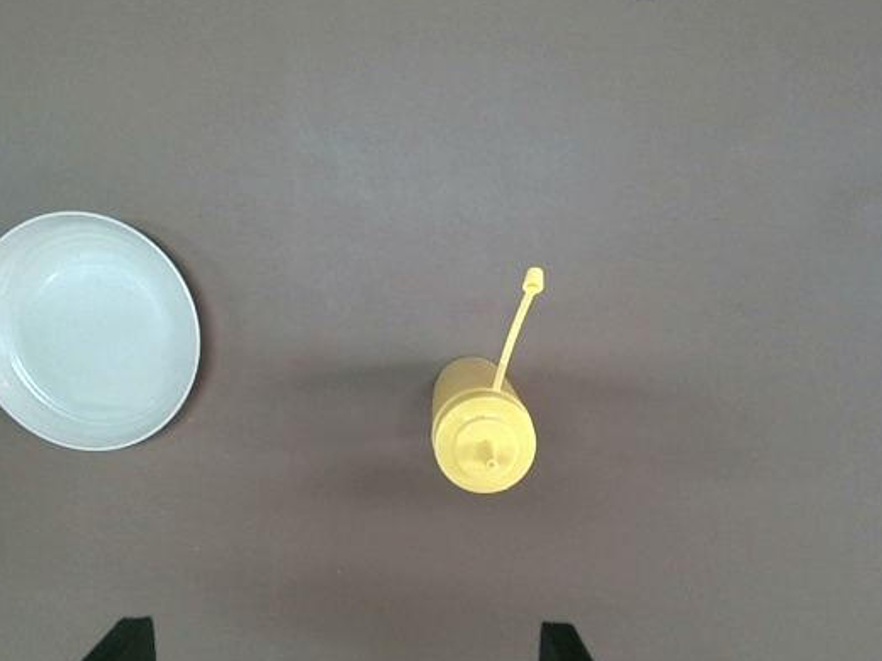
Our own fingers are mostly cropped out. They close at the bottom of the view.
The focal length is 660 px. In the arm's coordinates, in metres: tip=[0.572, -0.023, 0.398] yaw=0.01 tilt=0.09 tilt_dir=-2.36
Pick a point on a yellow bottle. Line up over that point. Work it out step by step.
Yellow bottle: pixel (484, 431)
Going straight down, the gripper lands at: (408, 386)
Offset right in the image ≈ 0.050 m
Offset up in the image ≈ 0.000 m
Image right, in the arm's axes = (cos(yaw), sin(yaw)) = (cos(0.01), sin(0.01)) = (1.000, 0.010)
Image up, in the arm's axes = (-sin(yaw), cos(yaw)) = (-0.010, 1.000)
Move = offset right · image right + offset up · image up = 0.050 · (1.000, 0.010) + 0.000 · (-0.010, 1.000) = (0.050, 0.001) m
New position = tip + move = (0.572, -0.023) + (0.050, 0.001) = (0.622, -0.022) m
Length of the move = √(0.050² + 0.001²) = 0.050 m
Already lined up (within 0.02 m)? 0.050 ≥ 0.02, so no
